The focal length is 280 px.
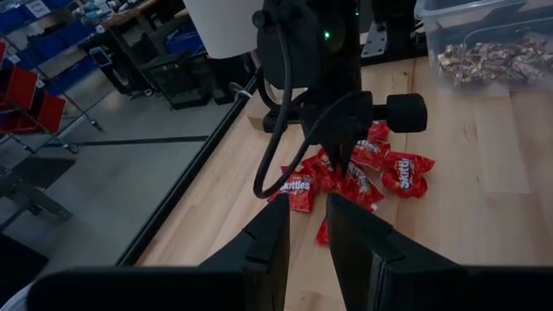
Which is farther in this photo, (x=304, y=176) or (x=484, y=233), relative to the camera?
(x=304, y=176)

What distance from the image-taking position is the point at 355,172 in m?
0.386

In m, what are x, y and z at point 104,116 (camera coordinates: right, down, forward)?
(-2.482, -0.596, 3.954)

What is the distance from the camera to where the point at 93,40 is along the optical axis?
3.491 metres

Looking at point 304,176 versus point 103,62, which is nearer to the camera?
point 304,176

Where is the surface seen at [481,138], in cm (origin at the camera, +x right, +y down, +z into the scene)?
(28.2, -2.7, 38.4)

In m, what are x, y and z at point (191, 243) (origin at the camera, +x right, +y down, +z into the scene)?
(-0.138, 0.135, 0.443)

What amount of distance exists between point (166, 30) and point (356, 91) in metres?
3.540

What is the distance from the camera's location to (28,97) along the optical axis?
2943 mm

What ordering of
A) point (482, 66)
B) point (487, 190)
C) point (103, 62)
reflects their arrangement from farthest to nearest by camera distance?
point (103, 62) > point (482, 66) > point (487, 190)

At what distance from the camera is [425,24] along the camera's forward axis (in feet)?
1.276

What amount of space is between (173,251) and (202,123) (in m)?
2.344

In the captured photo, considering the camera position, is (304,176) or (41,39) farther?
(41,39)

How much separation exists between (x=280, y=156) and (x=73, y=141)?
409.4 centimetres

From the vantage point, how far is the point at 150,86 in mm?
3749

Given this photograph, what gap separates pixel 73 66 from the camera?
13.296ft

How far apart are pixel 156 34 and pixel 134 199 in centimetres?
204.0

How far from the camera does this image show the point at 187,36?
3020 mm

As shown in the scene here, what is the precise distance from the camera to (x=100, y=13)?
3157mm

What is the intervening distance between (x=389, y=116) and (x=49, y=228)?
2916mm

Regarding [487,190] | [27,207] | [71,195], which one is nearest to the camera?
[487,190]

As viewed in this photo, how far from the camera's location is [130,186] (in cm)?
232.6

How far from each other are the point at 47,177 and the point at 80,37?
2275 mm
